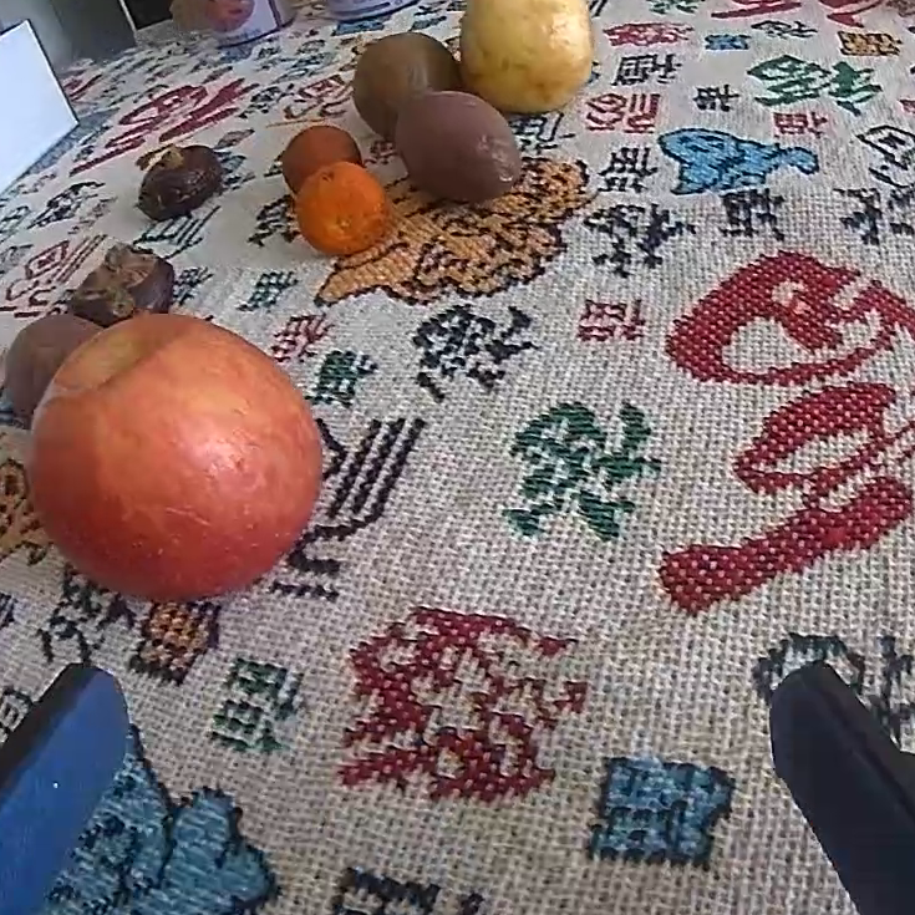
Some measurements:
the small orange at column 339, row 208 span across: 3.2 centimetres
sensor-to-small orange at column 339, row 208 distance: 24.4 centimetres
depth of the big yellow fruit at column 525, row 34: 26.1 centimetres
